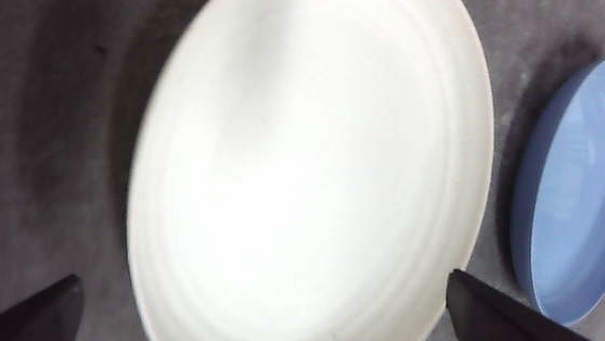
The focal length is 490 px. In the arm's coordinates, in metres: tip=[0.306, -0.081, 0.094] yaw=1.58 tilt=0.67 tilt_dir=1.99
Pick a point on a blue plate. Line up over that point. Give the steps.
Blue plate: pixel (558, 205)
Spot straight below the gripper: (165, 236)
Offset right in the picture ≈ 0.320 m
Offset up in the picture ≈ -0.027 m (measured parallel to the ground, though from here the point appears above the landing spot)
Picture right, in the arm's axes = (cos(yaw), sin(yaw)) = (cos(1.58), sin(1.58)) = (-0.009, 1.000)
Picture up, in the arm's axes = (-sin(yaw), cos(yaw)) = (-1.000, -0.009)
Move = offset right × picture right + offset up × picture up = 0.320 × (-0.009, 1.000) + (-0.027) × (-1.000, -0.009) = (0.024, 0.320) m
Target = tip + move = (0.306, -0.081) + (0.024, 0.320) = (0.330, 0.239) m
Length of the move = √(0.024² + 0.320²) = 0.321 m
Lined up before moving (within 0.02 m)? 0.321 ≥ 0.02, so no
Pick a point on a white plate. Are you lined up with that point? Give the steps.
White plate: pixel (310, 175)
Spot straight below the gripper: (165, 236)
Offset right in the picture ≈ 0.076 m
Offset up in the picture ≈ 0.014 m
Picture right, in the arm's axes = (cos(yaw), sin(yaw)) = (cos(1.58), sin(1.58)) = (-0.009, 1.000)
Picture up, in the arm's axes = (-sin(yaw), cos(yaw)) = (-1.000, -0.009)
Move = offset right × picture right + offset up × picture up = 0.076 × (-0.009, 1.000) + 0.014 × (-1.000, -0.009) = (-0.015, 0.076) m
Target = tip + move = (0.306, -0.081) + (-0.015, 0.076) = (0.291, -0.005) m
Length of the move = √((-0.015)² + 0.076²) = 0.077 m
Lined up (within 0.02 m)? 0.077 ≥ 0.02, so no
